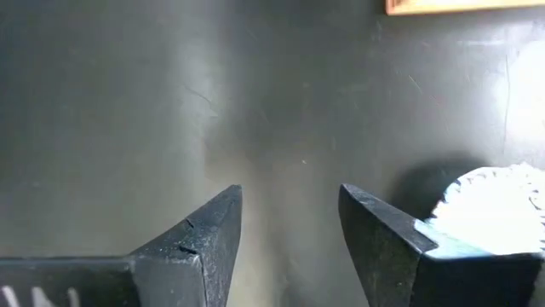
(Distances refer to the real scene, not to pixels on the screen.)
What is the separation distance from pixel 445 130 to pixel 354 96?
11.2 cm

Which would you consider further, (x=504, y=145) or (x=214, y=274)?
(x=504, y=145)

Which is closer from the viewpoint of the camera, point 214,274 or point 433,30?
point 214,274

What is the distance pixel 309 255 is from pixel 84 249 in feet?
0.786

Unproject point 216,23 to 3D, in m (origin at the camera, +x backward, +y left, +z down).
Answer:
(-0.271, 0.056, -0.127)

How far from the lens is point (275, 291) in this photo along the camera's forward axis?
31.3cm

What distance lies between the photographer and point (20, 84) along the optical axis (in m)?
0.264

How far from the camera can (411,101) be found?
298 mm

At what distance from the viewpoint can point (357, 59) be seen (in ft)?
0.943

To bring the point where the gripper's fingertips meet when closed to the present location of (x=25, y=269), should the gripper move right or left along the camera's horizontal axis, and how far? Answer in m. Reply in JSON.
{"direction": "left", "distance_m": 0.042}

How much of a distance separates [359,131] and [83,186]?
0.955ft

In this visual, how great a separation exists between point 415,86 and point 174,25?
255 millimetres

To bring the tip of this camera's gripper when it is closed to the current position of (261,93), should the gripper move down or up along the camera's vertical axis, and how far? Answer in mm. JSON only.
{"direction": "up", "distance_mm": 79}

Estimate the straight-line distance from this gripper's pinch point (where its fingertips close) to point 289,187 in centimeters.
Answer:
19.1

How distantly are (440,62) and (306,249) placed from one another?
0.249 m

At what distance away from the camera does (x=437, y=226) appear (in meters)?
0.273

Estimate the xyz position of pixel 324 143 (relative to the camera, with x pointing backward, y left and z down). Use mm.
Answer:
(-296, -53, -10)

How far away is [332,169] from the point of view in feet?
0.987

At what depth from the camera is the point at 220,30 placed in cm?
27.2

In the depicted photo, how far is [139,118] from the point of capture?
27.7cm

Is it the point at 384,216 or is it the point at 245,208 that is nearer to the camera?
the point at 384,216

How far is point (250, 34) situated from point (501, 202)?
34.3cm

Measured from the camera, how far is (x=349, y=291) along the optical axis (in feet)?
1.054

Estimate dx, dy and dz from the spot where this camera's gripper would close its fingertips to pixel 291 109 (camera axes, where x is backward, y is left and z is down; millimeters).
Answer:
(-179, -8, -64)

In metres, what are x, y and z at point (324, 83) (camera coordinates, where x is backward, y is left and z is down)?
(-0.288, -0.052, -0.072)
